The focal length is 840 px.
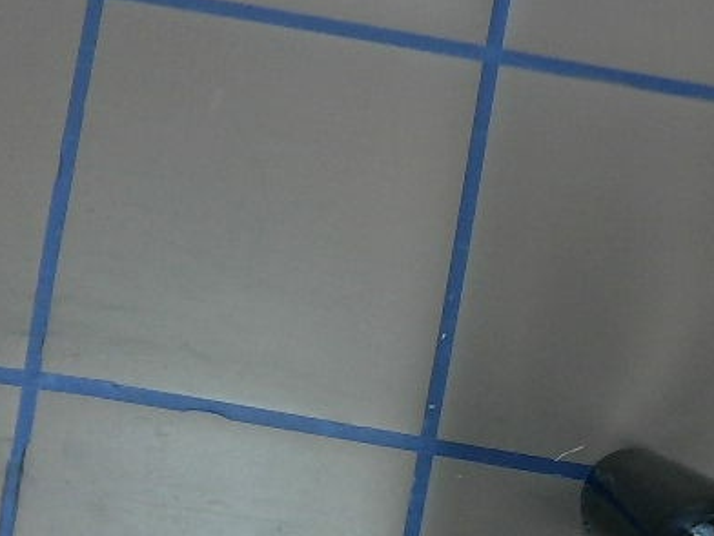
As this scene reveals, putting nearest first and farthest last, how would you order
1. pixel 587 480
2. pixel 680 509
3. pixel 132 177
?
pixel 680 509, pixel 587 480, pixel 132 177

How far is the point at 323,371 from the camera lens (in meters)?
0.506

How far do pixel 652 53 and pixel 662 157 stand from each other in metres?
0.063

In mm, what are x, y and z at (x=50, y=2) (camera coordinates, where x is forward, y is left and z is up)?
(528, 184, 159)

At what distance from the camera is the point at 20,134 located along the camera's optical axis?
52.4 centimetres

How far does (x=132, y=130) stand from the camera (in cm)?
52.1

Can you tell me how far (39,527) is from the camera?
0.511 meters

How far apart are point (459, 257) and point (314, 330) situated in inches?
3.86

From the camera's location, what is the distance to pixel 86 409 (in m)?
0.513

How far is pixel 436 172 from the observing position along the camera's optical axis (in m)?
0.509

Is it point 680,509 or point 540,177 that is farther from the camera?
point 540,177

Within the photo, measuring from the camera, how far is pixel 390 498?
50.0cm

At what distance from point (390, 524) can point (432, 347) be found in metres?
0.109

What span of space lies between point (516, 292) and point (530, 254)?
0.025m

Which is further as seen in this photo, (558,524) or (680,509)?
(558,524)

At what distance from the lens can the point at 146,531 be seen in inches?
19.96

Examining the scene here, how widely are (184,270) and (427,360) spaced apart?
0.509ft

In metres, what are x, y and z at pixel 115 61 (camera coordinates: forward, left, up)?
(0.524, 0.144, 0.124)

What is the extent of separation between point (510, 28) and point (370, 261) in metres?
0.164

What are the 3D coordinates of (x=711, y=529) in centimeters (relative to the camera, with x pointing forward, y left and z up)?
(33.4, -14.6, -10.8)

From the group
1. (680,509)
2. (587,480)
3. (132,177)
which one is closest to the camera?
(680,509)

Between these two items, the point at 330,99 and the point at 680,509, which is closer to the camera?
the point at 680,509

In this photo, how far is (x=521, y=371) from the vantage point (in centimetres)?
50.0
